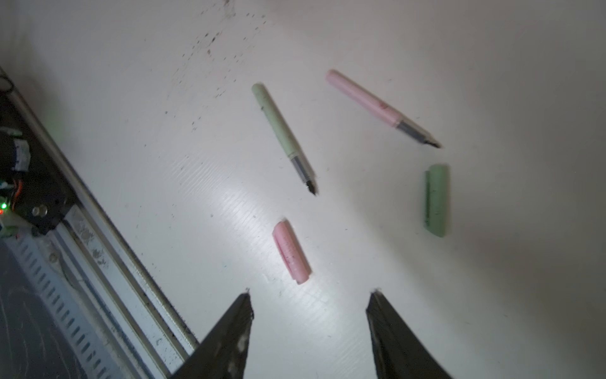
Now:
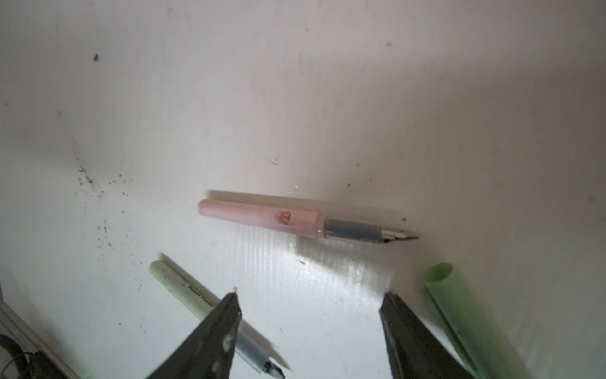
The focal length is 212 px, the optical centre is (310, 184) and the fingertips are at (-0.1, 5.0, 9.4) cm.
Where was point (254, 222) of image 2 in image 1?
[362, 101]
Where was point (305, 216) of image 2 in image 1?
[394, 112]
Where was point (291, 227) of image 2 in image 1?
[383, 113]
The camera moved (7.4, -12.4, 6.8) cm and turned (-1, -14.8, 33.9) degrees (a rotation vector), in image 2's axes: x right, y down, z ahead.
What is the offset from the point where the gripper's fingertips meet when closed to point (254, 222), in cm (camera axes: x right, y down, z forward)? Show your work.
In image 1: (362, 101)
Lens distortion: small
Corrected for the turn = (362, 101) rotated by (1, 14.8, -33.9) degrees = (359, 59)
Shift in y = 59 − 222 = -163 px
Pixels from centre = 59 − 184 = -125 px
Depth = (focal length × move down − pixels from centre × move ahead) ÷ shift = (212 × (-12.4) − (-125) × 6.8) ÷ (-163) = (-2628.8 − (-850)) ÷ (-163) = -1778.8 ÷ (-163) = 10.9 cm
Right of the camera = (x − centre x) × depth ÷ focal length = (254 − 310) × 10.9 ÷ 212 = -2.9 cm
Down from the camera = (y − centre y) × depth ÷ focal length = (222 − 184) × 10.9 ÷ 212 = 2.0 cm
Offset = (right, down, depth) − fingertips = (-2.9, 2.0, 10.9) − (-0.1, 5.0, 9.4) = (-2.8, -3.0, 1.5) cm
Between the fingers? no
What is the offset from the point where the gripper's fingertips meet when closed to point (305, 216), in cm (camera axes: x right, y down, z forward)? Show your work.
In image 1: (394, 112)
Lens distortion: small
Corrected for the turn = (394, 112) rotated by (1, 14.8, -33.9) degrees = (397, 43)
Shift in y = 43 − 216 = -173 px
Pixels from centre = 43 − 184 = -141 px
Depth = (focal length × move down − pixels from centre × move ahead) ÷ shift = (212 × (-12.4) − (-141) × 6.8) ÷ (-173) = (-2628.8 − (-958.8)) ÷ (-173) = -1670 ÷ (-173) = 9.7 cm
Right of the camera = (x − centre x) × depth ÷ focal length = (305 − 310) × 9.7 ÷ 212 = -0.2 cm
Down from the camera = (y − centre y) × depth ÷ focal length = (216 − 184) × 9.7 ÷ 212 = 1.5 cm
Offset = (right, down, depth) − fingertips = (-0.2, 1.5, 9.7) − (-0.1, 5.0, 9.4) = (-0.1, -3.5, 0.3) cm
Between the fingers? no
